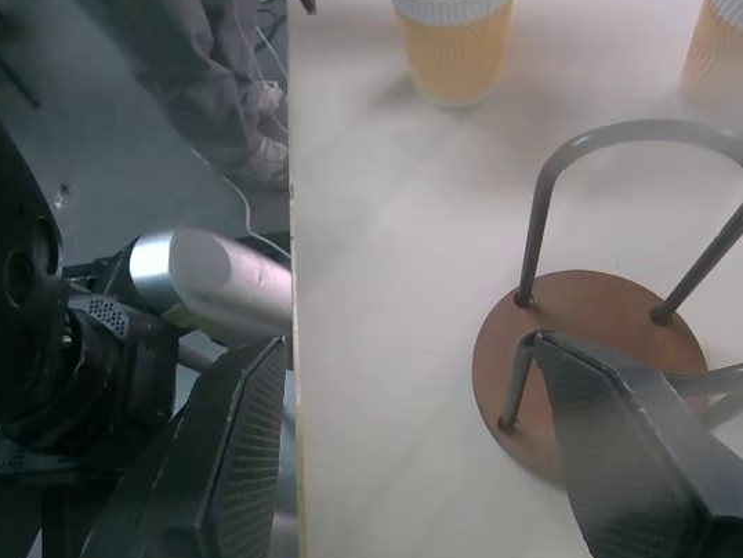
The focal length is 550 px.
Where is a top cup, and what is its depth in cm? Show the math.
Pixel: (455, 32)
Endpoints: (403, 38), (507, 38)
Apparent size = 507 - 403 = 104 px
Real size ≈ 5.7 cm
Distance from the camera = focal length · real size / apparent size = 550 · 5.7 / 104 = 30.1 cm
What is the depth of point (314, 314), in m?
0.292
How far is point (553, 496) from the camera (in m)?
0.237
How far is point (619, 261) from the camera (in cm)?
27.2
